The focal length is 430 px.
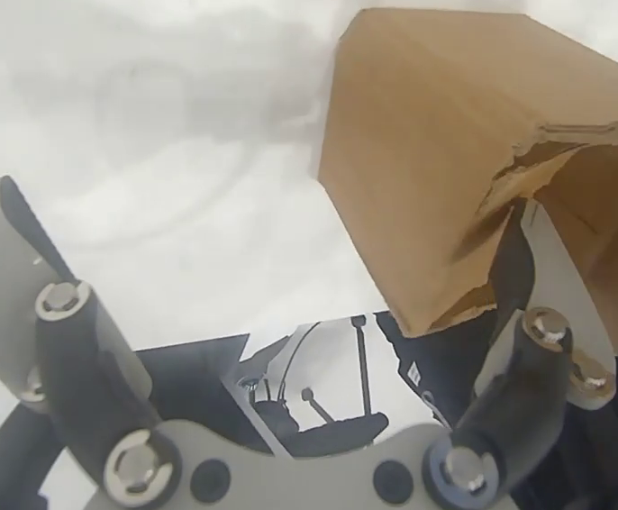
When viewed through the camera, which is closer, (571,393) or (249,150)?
(571,393)

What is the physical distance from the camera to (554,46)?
0.133m

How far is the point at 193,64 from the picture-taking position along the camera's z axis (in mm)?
133

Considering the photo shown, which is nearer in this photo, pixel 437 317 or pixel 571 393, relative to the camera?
pixel 571 393

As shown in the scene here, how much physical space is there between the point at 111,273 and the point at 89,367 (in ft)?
0.435

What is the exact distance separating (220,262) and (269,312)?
0.064 metres

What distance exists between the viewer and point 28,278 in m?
0.080

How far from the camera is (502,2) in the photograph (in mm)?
154

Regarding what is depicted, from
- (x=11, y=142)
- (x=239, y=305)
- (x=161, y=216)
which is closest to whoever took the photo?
(x=11, y=142)

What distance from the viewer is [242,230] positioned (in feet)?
0.666

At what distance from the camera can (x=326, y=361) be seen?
6.934 ft

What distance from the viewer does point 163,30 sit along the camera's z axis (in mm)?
122

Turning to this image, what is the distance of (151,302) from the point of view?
0.220 metres

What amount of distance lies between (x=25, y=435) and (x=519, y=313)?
0.319 feet

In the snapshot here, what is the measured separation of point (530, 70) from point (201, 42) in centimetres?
9.9

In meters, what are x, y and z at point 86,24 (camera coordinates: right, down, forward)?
(-0.064, -0.065, 0.113)

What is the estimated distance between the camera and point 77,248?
0.577 ft

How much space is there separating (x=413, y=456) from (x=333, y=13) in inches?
5.12

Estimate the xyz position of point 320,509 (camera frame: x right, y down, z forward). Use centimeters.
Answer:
(0.1, 3.3, 6.2)

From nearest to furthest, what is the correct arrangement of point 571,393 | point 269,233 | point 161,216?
point 571,393
point 161,216
point 269,233

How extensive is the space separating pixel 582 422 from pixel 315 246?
0.161m

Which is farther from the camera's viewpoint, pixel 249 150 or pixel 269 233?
pixel 269 233

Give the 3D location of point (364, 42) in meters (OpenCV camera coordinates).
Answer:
(0.018, -0.070, 0.134)
